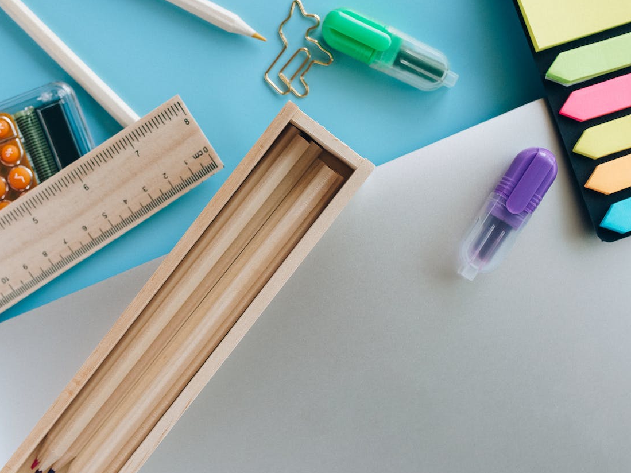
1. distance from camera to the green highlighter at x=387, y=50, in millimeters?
Approximately 336 mm.
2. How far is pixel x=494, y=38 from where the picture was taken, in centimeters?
Approximately 34.5 cm.
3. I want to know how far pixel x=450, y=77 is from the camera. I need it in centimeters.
Approximately 33.8 cm.
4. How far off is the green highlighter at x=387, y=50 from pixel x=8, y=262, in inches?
Approximately 7.3 in.
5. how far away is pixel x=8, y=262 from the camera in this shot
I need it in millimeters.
Approximately 338 mm.
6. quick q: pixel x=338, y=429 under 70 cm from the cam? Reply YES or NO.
YES.
